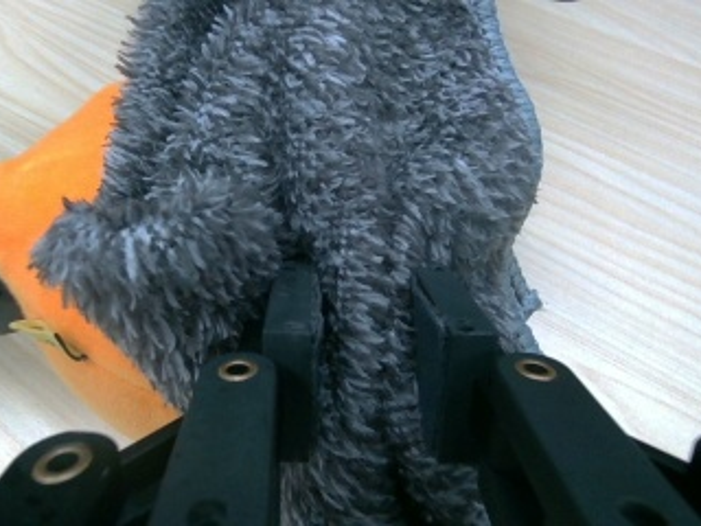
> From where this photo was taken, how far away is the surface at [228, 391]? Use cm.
I'd estimate 6.3cm.
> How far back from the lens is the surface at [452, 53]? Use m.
0.124m from the camera.
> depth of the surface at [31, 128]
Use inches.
Somewhere near 9.8in.
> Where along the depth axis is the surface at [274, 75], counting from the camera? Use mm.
105mm.
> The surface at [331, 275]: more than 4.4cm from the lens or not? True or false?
True.
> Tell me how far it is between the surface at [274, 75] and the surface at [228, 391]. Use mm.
That's roughly 72mm.
